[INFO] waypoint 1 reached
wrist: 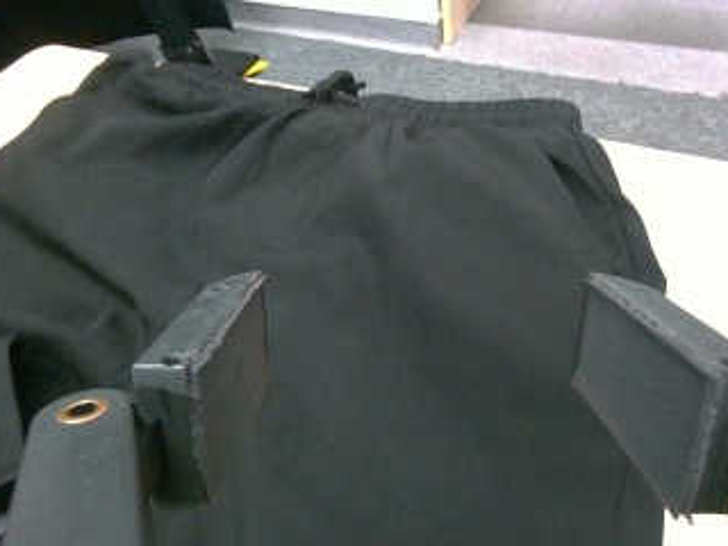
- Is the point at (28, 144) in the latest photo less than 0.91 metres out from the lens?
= yes
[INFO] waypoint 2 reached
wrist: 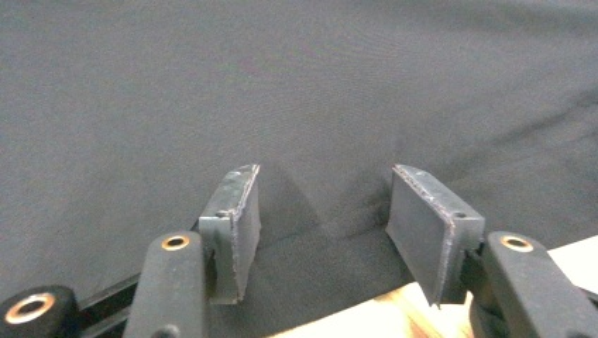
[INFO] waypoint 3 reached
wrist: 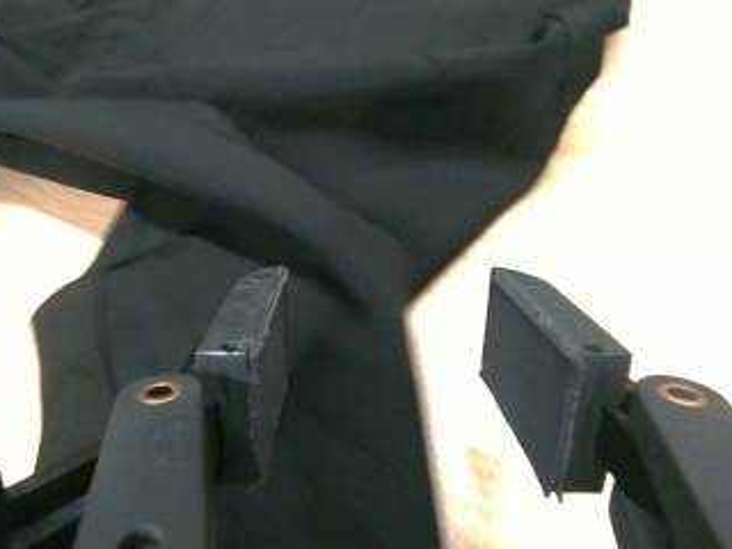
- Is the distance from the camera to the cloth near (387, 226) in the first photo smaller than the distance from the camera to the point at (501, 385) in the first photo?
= no
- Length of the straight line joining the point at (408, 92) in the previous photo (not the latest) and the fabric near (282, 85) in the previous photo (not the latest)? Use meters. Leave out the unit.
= 0.066
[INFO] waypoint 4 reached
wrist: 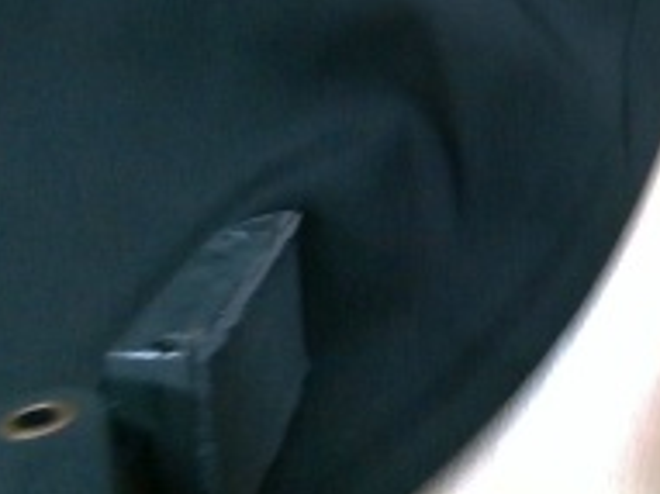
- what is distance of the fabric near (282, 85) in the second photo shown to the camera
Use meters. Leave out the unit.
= 0.165
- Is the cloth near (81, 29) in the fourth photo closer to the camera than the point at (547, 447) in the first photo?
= yes
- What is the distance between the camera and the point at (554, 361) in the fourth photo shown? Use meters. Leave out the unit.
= 0.103
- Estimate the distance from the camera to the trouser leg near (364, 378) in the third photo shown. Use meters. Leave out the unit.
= 0.132
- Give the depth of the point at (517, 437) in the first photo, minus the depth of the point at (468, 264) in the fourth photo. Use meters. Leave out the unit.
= 0.096
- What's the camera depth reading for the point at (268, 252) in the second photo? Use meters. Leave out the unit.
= 0.102
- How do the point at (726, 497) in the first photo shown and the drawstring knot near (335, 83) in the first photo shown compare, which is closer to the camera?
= point at (726, 497) in the first photo shown
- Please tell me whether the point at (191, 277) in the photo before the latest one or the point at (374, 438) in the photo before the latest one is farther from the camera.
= point at (191, 277) in the photo before the latest one
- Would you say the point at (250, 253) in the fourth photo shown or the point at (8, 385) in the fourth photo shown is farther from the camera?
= point at (8, 385) in the fourth photo shown
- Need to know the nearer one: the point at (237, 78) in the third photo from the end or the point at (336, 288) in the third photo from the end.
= point at (336, 288) in the third photo from the end
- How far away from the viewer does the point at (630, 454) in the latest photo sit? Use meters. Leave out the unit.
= 0.115
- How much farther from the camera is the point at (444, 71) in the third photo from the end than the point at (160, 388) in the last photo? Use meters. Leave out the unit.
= 0.098
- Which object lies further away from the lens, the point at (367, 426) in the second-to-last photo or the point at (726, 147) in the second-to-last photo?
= point at (726, 147) in the second-to-last photo
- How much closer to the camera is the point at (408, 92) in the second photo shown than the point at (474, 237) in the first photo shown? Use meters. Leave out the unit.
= 0.089
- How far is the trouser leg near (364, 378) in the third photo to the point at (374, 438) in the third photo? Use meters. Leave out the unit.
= 0.017
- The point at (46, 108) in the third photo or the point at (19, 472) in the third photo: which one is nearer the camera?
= point at (19, 472) in the third photo
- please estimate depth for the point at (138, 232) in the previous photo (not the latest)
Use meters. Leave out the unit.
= 0.188
